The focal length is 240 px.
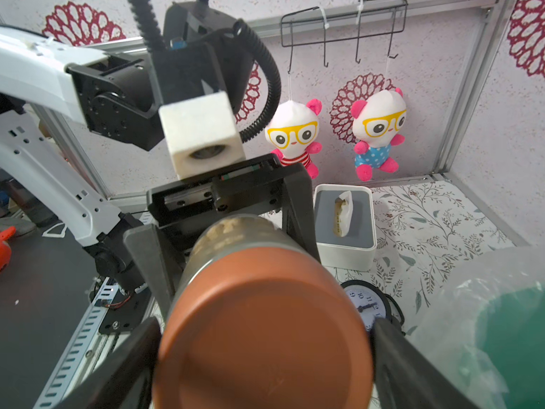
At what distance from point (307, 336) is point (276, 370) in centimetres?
1.6

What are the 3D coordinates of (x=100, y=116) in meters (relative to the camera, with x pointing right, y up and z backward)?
(-0.154, 0.074, -0.206)

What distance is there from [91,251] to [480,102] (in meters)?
0.86

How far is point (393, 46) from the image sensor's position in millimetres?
520

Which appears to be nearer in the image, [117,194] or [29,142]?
[29,142]

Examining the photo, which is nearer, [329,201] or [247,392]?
[247,392]

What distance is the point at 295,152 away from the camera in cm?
55.8

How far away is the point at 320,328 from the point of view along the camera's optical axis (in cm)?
8.3

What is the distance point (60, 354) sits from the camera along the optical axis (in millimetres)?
407

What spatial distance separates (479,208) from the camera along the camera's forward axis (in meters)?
0.56

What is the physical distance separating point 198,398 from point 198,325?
0.03 metres

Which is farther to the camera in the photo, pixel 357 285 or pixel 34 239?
pixel 34 239

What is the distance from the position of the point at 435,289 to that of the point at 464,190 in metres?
0.33

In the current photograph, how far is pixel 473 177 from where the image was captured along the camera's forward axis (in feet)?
2.00

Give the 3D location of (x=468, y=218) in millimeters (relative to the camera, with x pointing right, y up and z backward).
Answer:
(430, -28, -534)

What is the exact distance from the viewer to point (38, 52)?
20.8cm

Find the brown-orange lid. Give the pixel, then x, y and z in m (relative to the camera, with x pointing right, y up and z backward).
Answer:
(260,332), at (-0.004, -0.039, -0.080)

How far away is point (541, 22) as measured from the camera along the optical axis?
0.43 meters
